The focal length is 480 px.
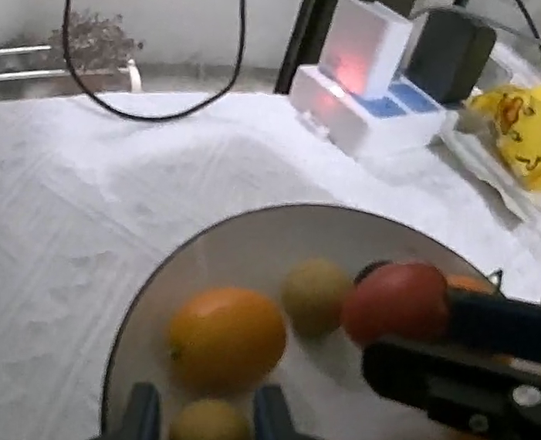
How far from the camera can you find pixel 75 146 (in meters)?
0.217

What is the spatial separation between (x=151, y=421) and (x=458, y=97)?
311 mm

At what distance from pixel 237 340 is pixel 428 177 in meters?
0.204

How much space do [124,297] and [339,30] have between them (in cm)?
21.1

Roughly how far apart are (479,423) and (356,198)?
0.169 meters

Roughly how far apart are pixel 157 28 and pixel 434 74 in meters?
1.523

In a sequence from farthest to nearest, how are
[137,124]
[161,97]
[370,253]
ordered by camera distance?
[161,97] > [137,124] > [370,253]

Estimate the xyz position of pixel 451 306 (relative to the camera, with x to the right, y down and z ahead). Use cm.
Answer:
(5.7, 2.5, 13.9)

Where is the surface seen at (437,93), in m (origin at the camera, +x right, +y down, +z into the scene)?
(0.122, -0.094, 0.322)

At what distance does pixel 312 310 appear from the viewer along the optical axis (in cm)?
16.3

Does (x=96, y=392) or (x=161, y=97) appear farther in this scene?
(x=161, y=97)

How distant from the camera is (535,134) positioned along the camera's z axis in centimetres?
28.4

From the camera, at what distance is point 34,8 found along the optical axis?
136.7 centimetres

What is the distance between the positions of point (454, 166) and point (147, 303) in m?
0.253

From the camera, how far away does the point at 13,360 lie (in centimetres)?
13.3

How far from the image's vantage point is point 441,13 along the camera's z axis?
294 millimetres

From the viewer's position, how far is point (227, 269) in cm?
16.0

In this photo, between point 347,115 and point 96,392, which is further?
point 347,115

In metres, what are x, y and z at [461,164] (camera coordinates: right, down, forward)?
(0.137, -0.042, 0.318)

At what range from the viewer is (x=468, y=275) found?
0.631 ft

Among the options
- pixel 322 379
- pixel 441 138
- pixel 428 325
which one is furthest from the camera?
pixel 441 138

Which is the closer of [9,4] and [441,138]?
[441,138]

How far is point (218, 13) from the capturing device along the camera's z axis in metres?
1.691
